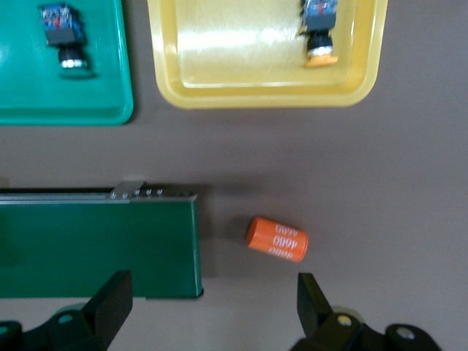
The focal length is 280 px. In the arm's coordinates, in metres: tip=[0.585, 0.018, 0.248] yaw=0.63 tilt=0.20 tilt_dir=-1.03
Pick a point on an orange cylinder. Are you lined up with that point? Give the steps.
Orange cylinder: at (270, 237)
Going straight down, the gripper lands at: (229, 164)
Error right in the picture ~ 0.058 m
Error up in the picture ~ -0.098 m
Picture right, in the arm's axes = (cos(yaw), sin(yaw)) = (cos(0.63), sin(0.63)) = (0.808, 0.589)
Picture up, in the arm's axes = (-sin(yaw), cos(yaw)) = (-0.589, 0.808)
Move = error right * picture right + error up * picture up = 0.058 * (0.808, 0.589) + (-0.098) * (-0.589, 0.808) = (0.105, -0.045) m
New position = tip + move = (0.585, 0.018) + (0.105, -0.045) = (0.690, -0.027) m
Distance to move = sqrt(0.105**2 + (-0.045)**2) = 0.114 m
Lined up (within 0.02 m)? 0.114 >= 0.02, so no
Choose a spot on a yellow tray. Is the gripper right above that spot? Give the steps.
Yellow tray: at (227, 53)
Going straight down, the gripper lands at: (229, 164)
Error right in the picture ~ 0.000 m
Error up in the picture ~ 0.146 m
Picture right, in the arm's axes = (cos(yaw), sin(yaw)) = (cos(0.63), sin(0.63)) = (0.808, 0.589)
Picture up, in the arm's axes = (-sin(yaw), cos(yaw)) = (-0.589, 0.808)
Move = error right * picture right + error up * picture up = 0.000 * (0.808, 0.589) + 0.146 * (-0.589, 0.808) = (-0.086, 0.118) m
New position = tip + move = (0.585, 0.018) + (-0.086, 0.118) = (0.499, 0.136) m
Distance to move = sqrt((-0.086)**2 + 0.118**2) = 0.146 m
Lined up (within 0.02 m)? 0.146 >= 0.02, so no
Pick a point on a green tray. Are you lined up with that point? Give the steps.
Green tray: at (36, 96)
Going straight down, the gripper lands at: (229, 164)
Error right in the picture ~ -0.255 m
Error up in the picture ~ 0.097 m
Picture right, in the arm's axes = (cos(yaw), sin(yaw)) = (cos(0.63), sin(0.63)) = (0.808, 0.589)
Picture up, in the arm's axes = (-sin(yaw), cos(yaw)) = (-0.589, 0.808)
Move = error right * picture right + error up * picture up = -0.255 * (0.808, 0.589) + 0.097 * (-0.589, 0.808) = (-0.263, -0.072) m
New position = tip + move = (0.585, 0.018) + (-0.263, -0.072) = (0.322, -0.054) m
Distance to move = sqrt((-0.263)**2 + (-0.072)**2) = 0.273 m
Lined up (within 0.02 m)? 0.273 >= 0.02, so no
